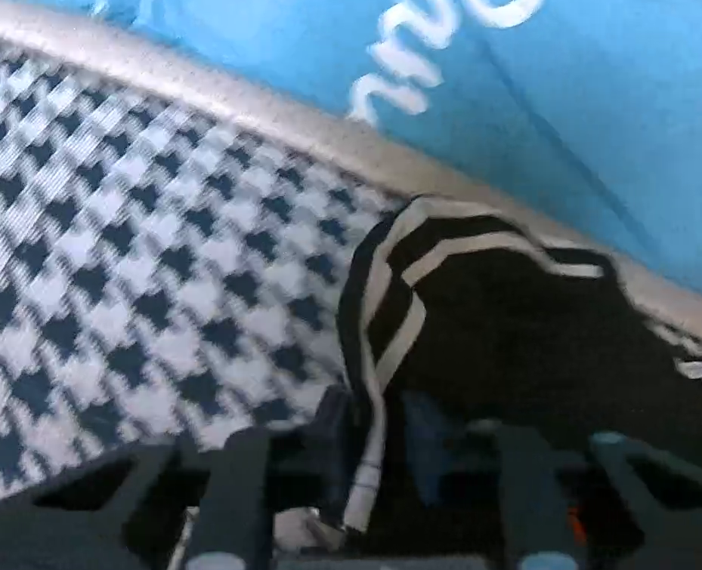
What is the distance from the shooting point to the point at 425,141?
0.922ft

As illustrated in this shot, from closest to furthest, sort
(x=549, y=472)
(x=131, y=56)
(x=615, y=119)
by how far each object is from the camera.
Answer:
1. (x=549, y=472)
2. (x=131, y=56)
3. (x=615, y=119)

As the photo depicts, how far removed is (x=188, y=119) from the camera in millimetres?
239

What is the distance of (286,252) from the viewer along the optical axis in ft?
0.70

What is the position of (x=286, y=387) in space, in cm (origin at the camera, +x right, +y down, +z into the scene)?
(-2.1, 3.4, 18.2)

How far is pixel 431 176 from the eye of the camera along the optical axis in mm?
269

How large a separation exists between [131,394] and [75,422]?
2.0cm

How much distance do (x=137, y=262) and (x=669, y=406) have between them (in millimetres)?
240

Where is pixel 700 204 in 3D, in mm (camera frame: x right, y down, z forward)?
(210, -48, 290)

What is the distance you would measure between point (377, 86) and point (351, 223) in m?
0.08

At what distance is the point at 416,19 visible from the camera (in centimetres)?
24.5

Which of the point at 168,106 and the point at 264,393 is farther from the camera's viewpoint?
the point at 168,106

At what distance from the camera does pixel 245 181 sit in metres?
0.23

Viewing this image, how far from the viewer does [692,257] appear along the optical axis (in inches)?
12.18

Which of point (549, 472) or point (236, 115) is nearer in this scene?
point (549, 472)

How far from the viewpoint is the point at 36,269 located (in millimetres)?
169

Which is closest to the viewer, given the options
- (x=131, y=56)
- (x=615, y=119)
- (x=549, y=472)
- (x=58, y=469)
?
(x=549, y=472)

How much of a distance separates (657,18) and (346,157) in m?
0.18

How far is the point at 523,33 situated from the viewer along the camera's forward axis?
0.808 ft

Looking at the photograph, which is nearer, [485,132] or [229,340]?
[229,340]

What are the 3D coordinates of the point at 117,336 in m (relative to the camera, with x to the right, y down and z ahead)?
(-0.075, 0.017, 0.169)

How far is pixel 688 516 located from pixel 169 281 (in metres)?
0.17
